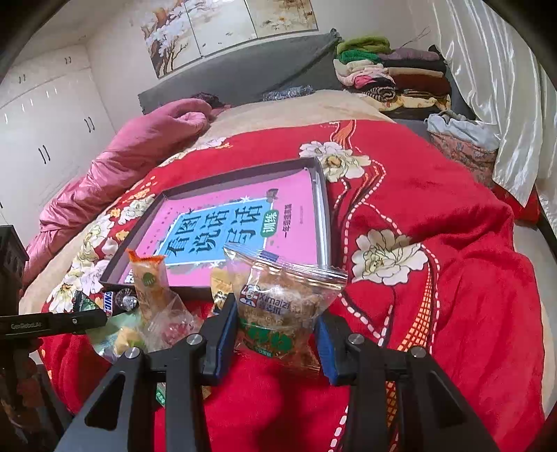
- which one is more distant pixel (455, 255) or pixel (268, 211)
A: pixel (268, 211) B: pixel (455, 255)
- A
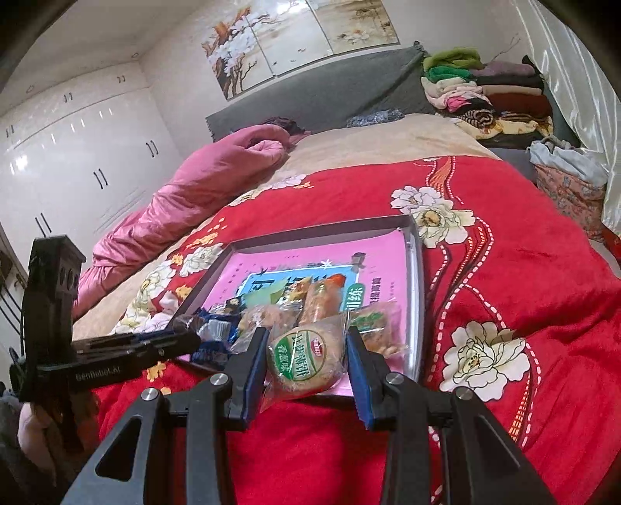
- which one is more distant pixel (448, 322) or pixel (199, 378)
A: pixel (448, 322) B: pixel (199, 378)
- B
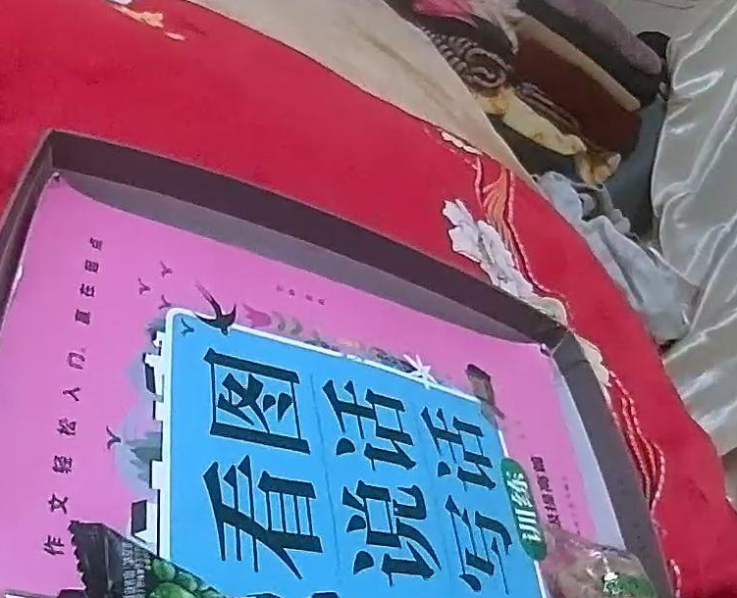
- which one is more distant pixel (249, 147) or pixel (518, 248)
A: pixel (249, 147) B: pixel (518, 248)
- B
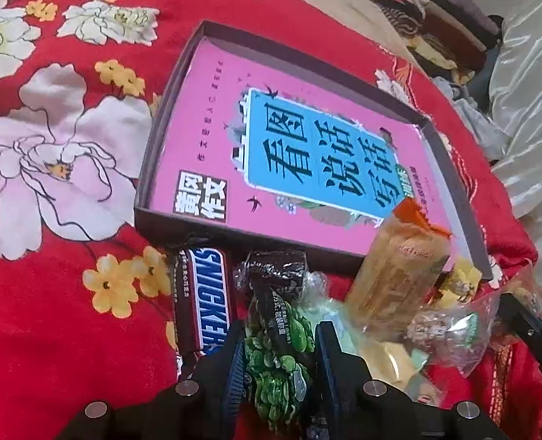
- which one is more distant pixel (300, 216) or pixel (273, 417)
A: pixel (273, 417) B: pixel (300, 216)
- B
